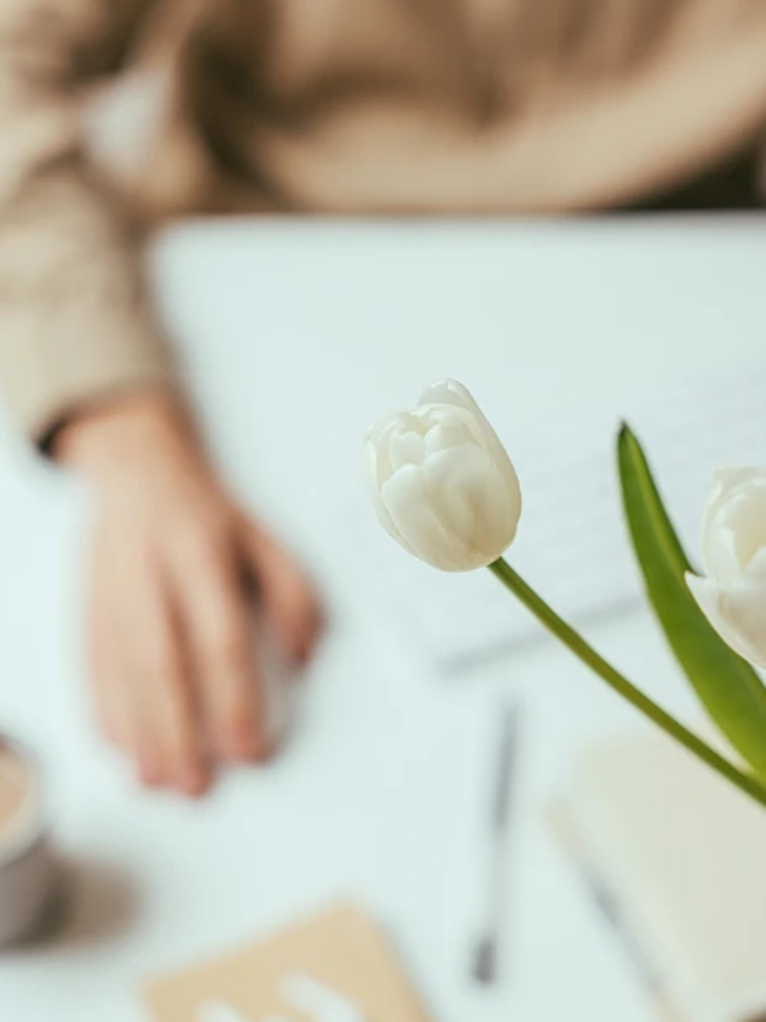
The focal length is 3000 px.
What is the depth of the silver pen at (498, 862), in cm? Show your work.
Edge pixels: (516, 703), (482, 986)
Real size across the line of sight ≈ 12.5 cm
Size in the image = √((516 − 482)² + (986 − 703)²) = 285 px
Depth = focal length × real size / size in the image = 3000 × 12.5 / 285 = 131.6 cm
